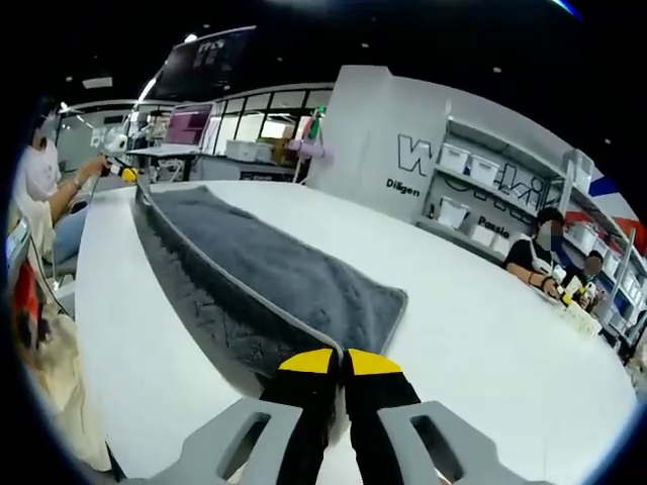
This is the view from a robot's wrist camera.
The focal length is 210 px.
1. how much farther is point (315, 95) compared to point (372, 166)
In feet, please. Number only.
2.3
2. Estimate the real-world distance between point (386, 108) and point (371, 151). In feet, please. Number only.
2.2
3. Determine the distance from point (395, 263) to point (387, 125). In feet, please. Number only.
8.7
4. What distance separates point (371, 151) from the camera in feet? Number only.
8.6
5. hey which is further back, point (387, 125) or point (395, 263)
point (387, 125)
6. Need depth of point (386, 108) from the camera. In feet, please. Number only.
7.7
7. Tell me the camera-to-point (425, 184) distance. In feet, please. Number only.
8.0
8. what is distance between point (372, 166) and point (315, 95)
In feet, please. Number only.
7.4
